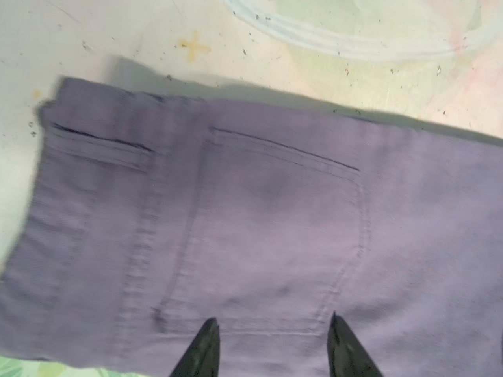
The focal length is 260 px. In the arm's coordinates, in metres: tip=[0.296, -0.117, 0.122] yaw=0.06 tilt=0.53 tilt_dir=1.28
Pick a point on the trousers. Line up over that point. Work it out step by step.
Trousers: pixel (257, 215)
Going straight down, the gripper lands at: (243, 256)
Gap right in the picture ≈ 0.010 m
Gap up in the picture ≈ 0.026 m
Picture right, in the arm's axes = (cos(yaw), sin(yaw)) = (cos(0.06), sin(0.06)) = (0.998, 0.060)
Picture up, in the arm's axes = (-sin(yaw), cos(yaw)) = (-0.060, 0.998)
Move = gap right × picture right + gap up × picture up = 0.010 × (0.998, 0.060) + 0.026 × (-0.060, 0.998) = (0.008, 0.027) m
New position = tip + move = (0.296, -0.117) + (0.008, 0.027) = (0.304, -0.090) m
Length of the move = √(0.008² + 0.027²) = 0.028 m
Lined up already (within 0.02 m)? 0.028 ≥ 0.02, so no
